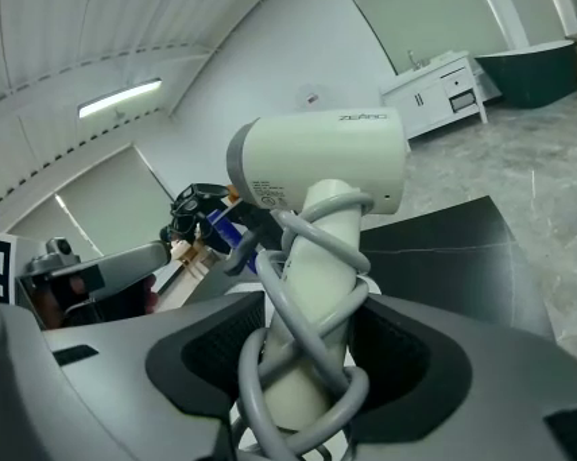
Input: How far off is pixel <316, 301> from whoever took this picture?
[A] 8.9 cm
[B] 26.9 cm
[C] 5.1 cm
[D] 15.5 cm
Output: [A]
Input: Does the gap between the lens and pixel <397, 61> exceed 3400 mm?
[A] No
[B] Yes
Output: [A]
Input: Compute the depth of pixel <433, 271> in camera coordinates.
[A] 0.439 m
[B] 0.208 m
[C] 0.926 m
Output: [B]
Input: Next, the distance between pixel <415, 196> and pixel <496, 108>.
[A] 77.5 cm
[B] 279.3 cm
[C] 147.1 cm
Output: [C]
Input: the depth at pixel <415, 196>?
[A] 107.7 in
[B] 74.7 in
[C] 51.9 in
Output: [C]
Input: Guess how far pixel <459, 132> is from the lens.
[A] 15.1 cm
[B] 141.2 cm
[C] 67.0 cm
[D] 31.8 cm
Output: [B]
